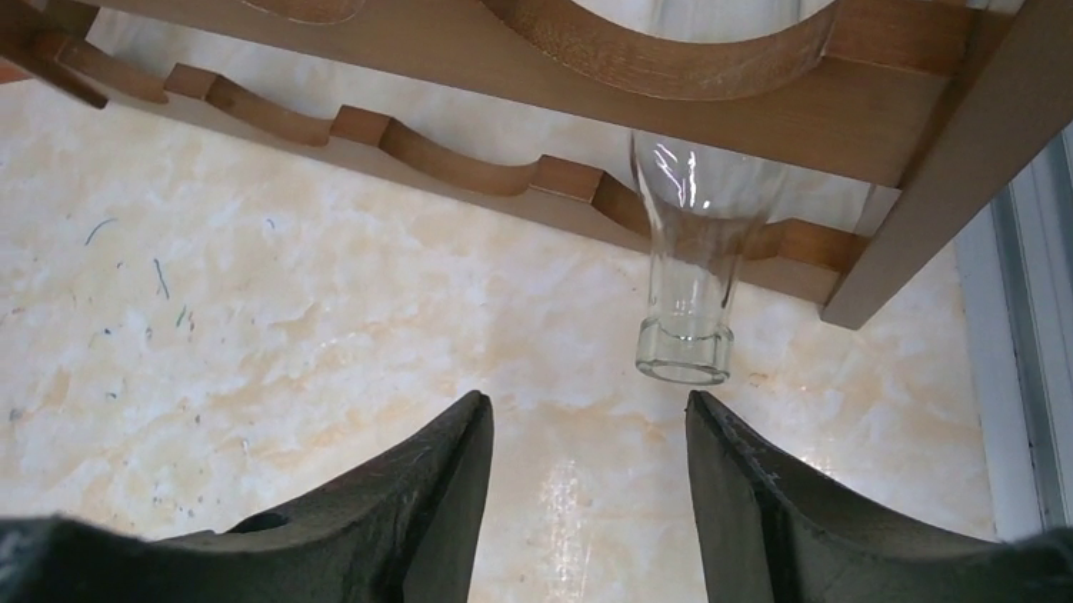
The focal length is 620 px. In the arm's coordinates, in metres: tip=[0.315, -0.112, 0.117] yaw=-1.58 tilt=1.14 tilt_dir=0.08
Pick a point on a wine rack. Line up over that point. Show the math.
Wine rack: at (986, 132)
Spot straight below the gripper: (645, 438)
Gap right in the image ~ 0.076 m
Gap up in the image ~ 0.037 m
Image right, in the arm's axes = (cos(yaw), sin(yaw)) = (cos(-1.58), sin(-1.58)) = (-0.009, -1.000)
Image up, in the arm's axes = (-sin(yaw), cos(yaw)) = (1.000, -0.009)
Move = gap right * image right + gap up * image up = 0.076 * (-0.009, -1.000) + 0.037 * (1.000, -0.009) = (0.036, -0.076) m
Goal = tip + move = (0.315, -0.112) + (0.036, -0.076) = (0.351, -0.188) m
Distance to move = sqrt(0.036**2 + (-0.076)**2) = 0.084 m
Lined up before moving (within 0.02 m)? 0.084 >= 0.02, so no
